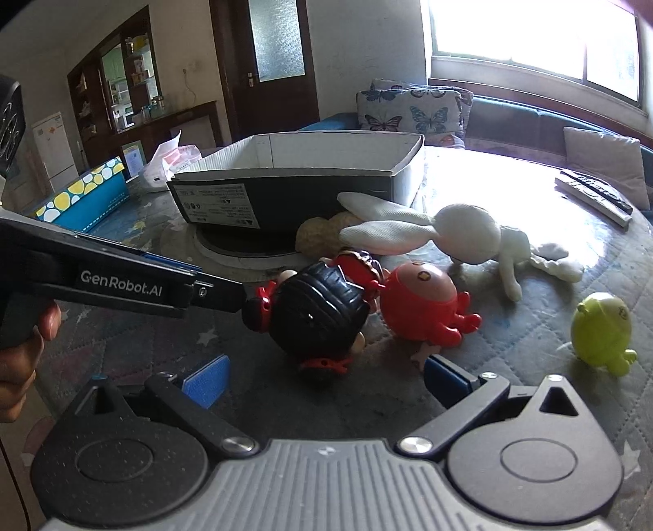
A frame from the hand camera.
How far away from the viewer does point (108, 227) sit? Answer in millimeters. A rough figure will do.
Estimated at 428 mm.
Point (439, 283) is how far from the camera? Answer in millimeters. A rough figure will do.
Somewhere near 166 mm.
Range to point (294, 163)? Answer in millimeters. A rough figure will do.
Around 462 mm.
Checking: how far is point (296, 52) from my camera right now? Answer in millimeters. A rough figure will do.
About 1965 mm from the camera.
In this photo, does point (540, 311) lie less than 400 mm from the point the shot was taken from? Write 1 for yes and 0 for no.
1
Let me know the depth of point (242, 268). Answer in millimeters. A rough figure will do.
About 282 mm.
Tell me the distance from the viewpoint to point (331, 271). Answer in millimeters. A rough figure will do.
It's 176 mm away.
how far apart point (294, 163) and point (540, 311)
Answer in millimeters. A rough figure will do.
Straight line: 407 mm.
